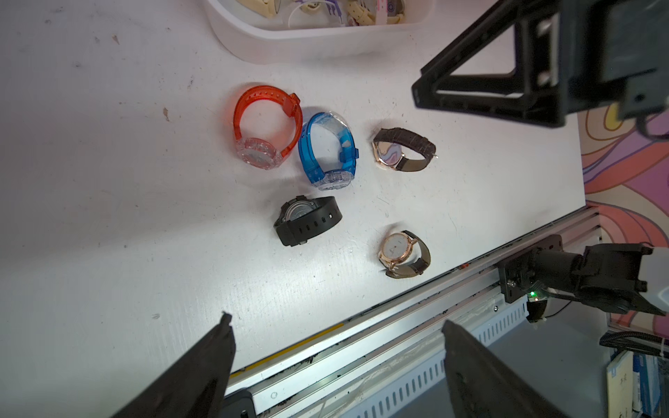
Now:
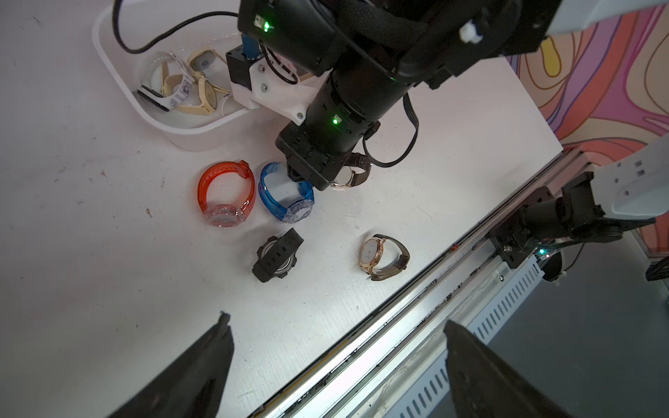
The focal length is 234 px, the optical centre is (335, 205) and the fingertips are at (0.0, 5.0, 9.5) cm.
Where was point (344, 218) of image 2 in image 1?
[377, 201]
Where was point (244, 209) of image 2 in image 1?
[284, 155]
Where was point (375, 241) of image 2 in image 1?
[405, 239]
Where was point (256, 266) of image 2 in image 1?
[284, 227]
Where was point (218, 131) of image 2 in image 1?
[278, 45]
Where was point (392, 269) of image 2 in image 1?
[408, 270]
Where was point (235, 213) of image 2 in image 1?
[273, 155]
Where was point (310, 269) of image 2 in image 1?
[330, 244]
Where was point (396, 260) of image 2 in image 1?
[413, 261]
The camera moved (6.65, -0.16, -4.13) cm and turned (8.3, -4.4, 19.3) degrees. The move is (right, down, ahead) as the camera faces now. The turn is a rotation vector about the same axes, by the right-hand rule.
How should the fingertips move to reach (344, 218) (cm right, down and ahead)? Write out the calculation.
Match in image 1: (377, 201)
Lens distortion: small
Corrected for the turn = (377, 201) rotated by (-8.3, 4.4, -19.3) degrees = (398, 218)
Shift in x = 398 - 344 = 54 px
Pixels from centre = 398 - 335 = 63 px
Depth = (focal length * move right - pixels from centre * move ahead) / shift = (234 * 6.65 - 63 * (-4.13)) / 54 = (1556.1 - (-260.19)) / 54 = 1816.29 / 54 = 33.6 cm
Right of the camera = (x - centre x) * depth / focal length = (344 - 335) * 33.6 / 234 = 1.3 cm
Down from the camera = (y - centre y) * depth / focal length = (218 - 205) * 33.6 / 234 = 1.9 cm
From the fingertips = (right, down, depth) - fingertips = (1.3, 1.9, 33.6) - (0.0, 5.0, 9.5) = (1.3, -3.1, 24.1) cm
Between the fingers? no
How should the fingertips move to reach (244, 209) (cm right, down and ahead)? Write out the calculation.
Match in image 1: (284, 155)
Lens distortion: small
Corrected for the turn = (284, 155) rotated by (-8.3, 4.4, -19.3) degrees = (295, 205)
Shift in x = 295 - 244 = 51 px
Pixels from centre = 295 - 335 = -40 px
Depth = (focal length * move right - pixels from centre * move ahead) / shift = (234 * 6.65 - (-40) * (-4.13)) / 51 = (1556.1 - 165.2) / 51 = 1390.9 / 51 = 27.3 cm
Right of the camera = (x - centre x) * depth / focal length = (244 - 335) * 27.3 / 234 = -10.6 cm
Down from the camera = (y - centre y) * depth / focal length = (209 - 205) * 27.3 / 234 = 0.5 cm
From the fingertips = (right, down, depth) - fingertips = (-10.6, 0.5, 27.3) - (0.0, 5.0, 9.5) = (-10.6, -4.5, 17.8) cm
Between the fingers? no
